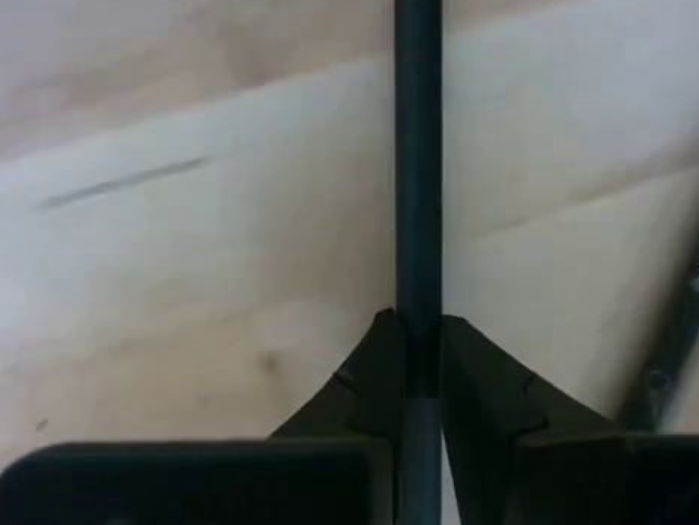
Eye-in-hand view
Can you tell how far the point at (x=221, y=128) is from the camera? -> 10.6 cm.
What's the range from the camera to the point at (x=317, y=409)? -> 6.5 cm.
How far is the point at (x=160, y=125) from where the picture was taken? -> 10.5 cm.
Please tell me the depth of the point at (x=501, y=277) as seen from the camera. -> 11.3 cm.
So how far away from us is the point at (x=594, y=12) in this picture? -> 10.9 cm.
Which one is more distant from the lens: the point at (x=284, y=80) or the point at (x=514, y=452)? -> The point at (x=284, y=80).
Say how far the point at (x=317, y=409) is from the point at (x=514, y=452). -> 2.6 cm.
